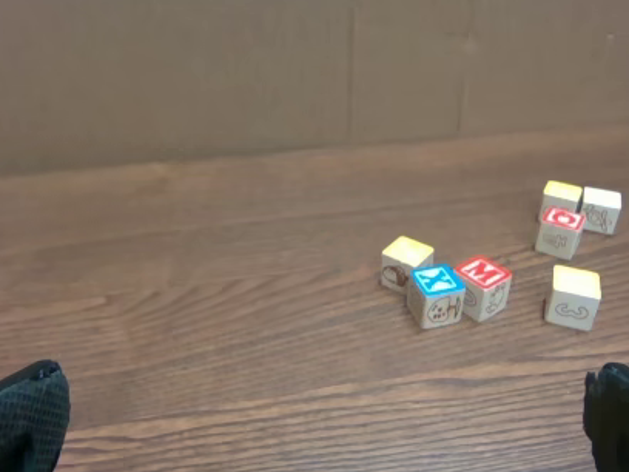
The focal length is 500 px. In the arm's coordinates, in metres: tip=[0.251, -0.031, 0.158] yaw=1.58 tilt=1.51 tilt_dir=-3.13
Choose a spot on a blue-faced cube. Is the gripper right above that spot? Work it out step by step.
Blue-faced cube: pixel (440, 292)
Spot straight below the gripper: below the image
Offset right in the image ~ 0.078 m
Offset up in the image ~ 0.201 m
Image right, in the arm's axes = (cos(yaw), sin(yaw)) = (cos(1.58), sin(1.58)) = (-0.009, 1.000)
Image up, in the arm's axes = (-sin(yaw), cos(yaw)) = (-1.000, -0.009)
Move = offset right * image right + offset up * image up = 0.078 * (-0.009, 1.000) + 0.201 * (-1.000, -0.009) = (-0.202, 0.076) m
New position = tip + move = (0.251, -0.031) + (-0.202, 0.076) = (0.049, 0.045) m
Distance to move = sqrt((-0.202)**2 + 0.076**2) = 0.216 m
Lined up (within 0.02 m)? 0.216 >= 0.02, so no
